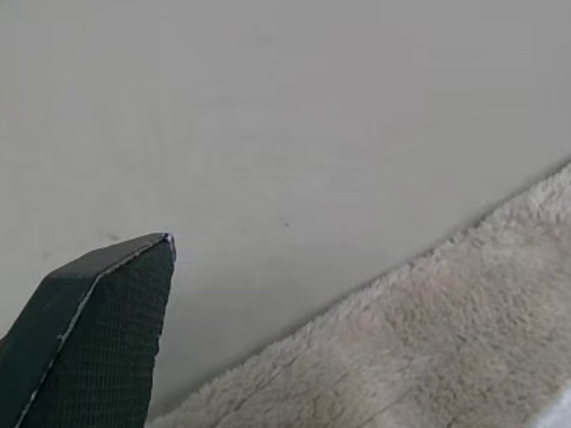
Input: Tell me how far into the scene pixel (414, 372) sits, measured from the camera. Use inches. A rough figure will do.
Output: Looks like 6 inches.
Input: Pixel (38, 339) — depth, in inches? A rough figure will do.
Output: Depth: 3 inches.
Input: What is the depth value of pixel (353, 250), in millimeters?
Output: The depth is 183 millimeters.
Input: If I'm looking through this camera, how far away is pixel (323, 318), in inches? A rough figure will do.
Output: I'd say 6 inches.
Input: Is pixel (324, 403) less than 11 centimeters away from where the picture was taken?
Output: no
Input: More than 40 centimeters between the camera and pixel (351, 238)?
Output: no
